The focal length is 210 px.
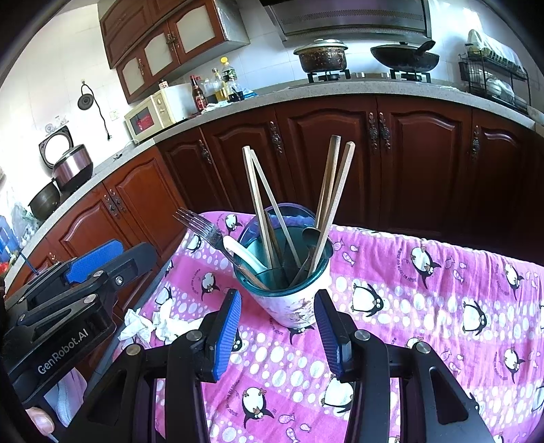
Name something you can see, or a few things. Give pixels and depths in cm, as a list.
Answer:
- chopsticks (260, 207): 28.0 cm
- holder cup (299, 303): 22.7 cm

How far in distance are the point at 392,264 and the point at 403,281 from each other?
32 millimetres

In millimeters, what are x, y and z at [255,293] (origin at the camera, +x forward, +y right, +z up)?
(224, -18, -79)

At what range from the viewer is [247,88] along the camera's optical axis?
125.1 cm

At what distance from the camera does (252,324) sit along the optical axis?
30.6cm

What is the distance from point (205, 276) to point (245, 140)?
0.71 m

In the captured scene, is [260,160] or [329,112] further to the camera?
[260,160]

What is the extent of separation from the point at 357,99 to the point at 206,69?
1.21 meters

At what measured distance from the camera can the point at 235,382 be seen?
0.752 ft

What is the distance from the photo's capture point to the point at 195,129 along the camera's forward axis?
961 millimetres

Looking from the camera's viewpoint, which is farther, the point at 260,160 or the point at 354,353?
the point at 260,160

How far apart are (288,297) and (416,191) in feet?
2.70

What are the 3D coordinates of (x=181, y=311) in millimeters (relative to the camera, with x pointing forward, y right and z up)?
(355, -177, -171)

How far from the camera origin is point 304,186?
96.9 cm

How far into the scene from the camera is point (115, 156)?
118.7 centimetres

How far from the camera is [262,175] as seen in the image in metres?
0.28

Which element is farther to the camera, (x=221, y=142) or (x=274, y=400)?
(x=221, y=142)

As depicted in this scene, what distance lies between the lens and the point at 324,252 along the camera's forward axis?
8.99 inches
